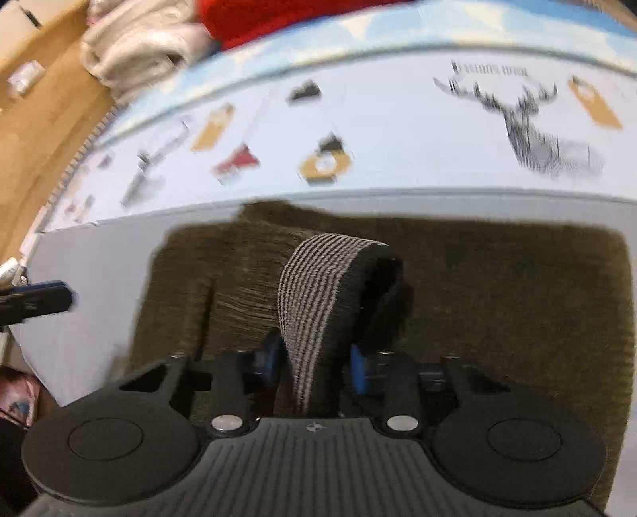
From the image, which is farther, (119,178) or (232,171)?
(119,178)

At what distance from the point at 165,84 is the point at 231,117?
1.999 ft

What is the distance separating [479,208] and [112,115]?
1.393 metres

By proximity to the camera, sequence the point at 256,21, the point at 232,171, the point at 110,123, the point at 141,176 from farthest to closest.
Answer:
the point at 110,123 > the point at 256,21 > the point at 141,176 > the point at 232,171

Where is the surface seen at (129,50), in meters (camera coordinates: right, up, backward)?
(-0.649, 0.752, -0.660)

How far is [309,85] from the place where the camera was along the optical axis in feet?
1.411

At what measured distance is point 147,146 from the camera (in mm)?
566

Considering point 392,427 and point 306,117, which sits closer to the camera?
point 392,427

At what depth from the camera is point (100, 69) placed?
73.2 centimetres

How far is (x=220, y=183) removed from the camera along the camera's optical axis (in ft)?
1.239

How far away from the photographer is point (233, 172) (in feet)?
1.246

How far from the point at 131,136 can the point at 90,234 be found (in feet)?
1.171

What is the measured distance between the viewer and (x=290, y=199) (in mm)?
316

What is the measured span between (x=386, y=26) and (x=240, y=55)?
0.407 meters

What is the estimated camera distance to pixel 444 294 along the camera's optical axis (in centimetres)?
17.0

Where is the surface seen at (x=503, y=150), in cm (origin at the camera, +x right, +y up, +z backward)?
(19.2, 12.5, -25.3)

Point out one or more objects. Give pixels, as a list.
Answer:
- striped waistband (318,286)

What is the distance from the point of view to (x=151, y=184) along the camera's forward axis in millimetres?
465
